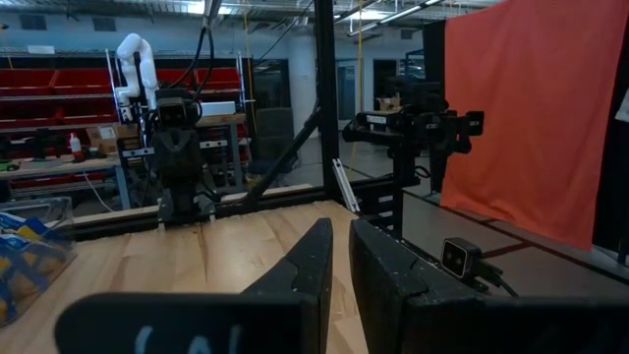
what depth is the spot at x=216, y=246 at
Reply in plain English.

The spot at x=216, y=246 sits about 59 centimetres away.

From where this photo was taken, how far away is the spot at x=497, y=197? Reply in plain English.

262 centimetres, roughly.

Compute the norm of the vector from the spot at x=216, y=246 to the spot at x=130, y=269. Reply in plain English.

It's about 14 centimetres.

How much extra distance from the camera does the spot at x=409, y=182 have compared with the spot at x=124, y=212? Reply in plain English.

Approximately 13 centimetres.

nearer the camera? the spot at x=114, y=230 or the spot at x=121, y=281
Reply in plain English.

The nearer one is the spot at x=121, y=281.

